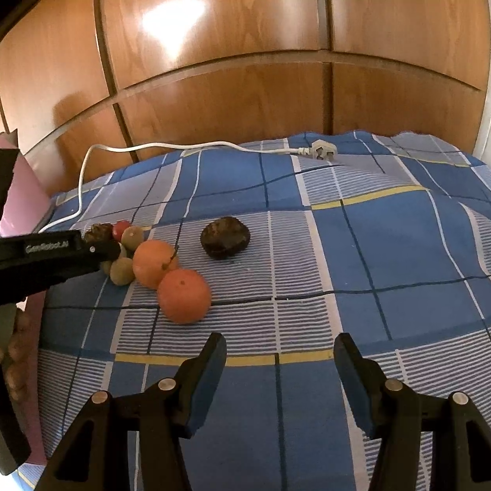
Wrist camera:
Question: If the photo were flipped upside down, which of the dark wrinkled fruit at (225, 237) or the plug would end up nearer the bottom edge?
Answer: the plug

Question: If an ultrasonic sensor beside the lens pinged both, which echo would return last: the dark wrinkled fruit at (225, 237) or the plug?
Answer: the plug

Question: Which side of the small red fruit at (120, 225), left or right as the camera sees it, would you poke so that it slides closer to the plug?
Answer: left

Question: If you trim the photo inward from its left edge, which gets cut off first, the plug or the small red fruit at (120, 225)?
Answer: the small red fruit

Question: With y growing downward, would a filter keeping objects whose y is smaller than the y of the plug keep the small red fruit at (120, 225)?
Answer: no

